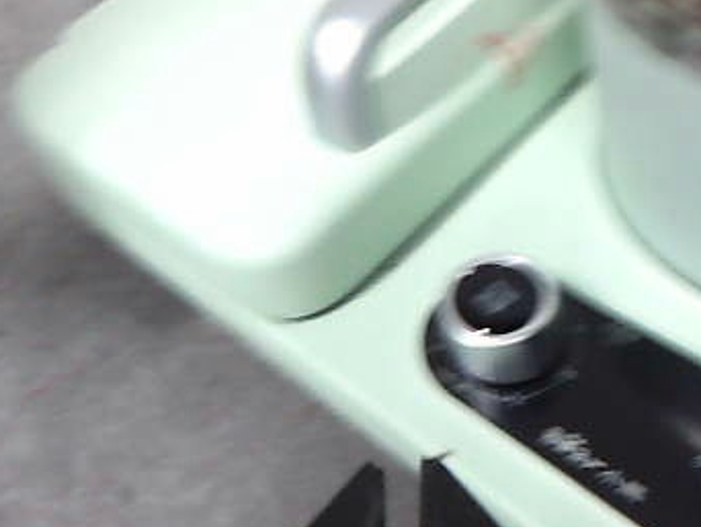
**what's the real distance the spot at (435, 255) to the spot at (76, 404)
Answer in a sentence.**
That's roughly 16.3cm.

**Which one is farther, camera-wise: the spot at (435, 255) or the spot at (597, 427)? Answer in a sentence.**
I'd go with the spot at (435, 255).

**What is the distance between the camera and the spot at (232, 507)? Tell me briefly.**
Estimated at 32.1cm.

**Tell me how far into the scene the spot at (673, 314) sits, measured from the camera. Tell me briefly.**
Depth: 26.3cm.

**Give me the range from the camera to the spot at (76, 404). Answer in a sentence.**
It's 36.8cm away.

